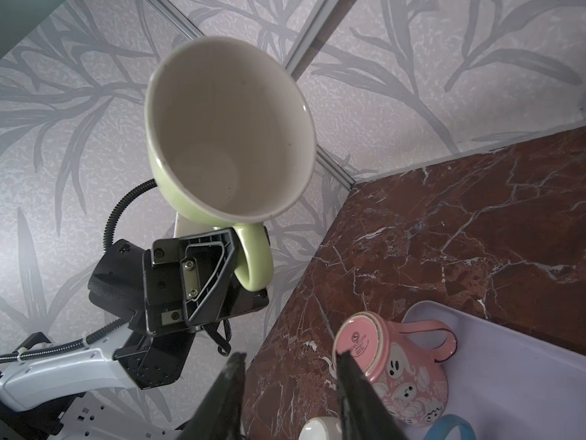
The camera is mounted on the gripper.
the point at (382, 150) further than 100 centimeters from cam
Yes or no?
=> No
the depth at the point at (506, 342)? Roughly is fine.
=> The point at (506, 342) sits about 29 centimeters away.
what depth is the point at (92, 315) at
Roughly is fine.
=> It's 65 centimeters away.
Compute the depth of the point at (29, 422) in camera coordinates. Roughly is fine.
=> The point at (29, 422) sits about 31 centimeters away.
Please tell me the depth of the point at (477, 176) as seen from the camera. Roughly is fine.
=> I'd say 46 centimeters.
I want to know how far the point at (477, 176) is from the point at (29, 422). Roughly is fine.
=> They're about 77 centimeters apart.
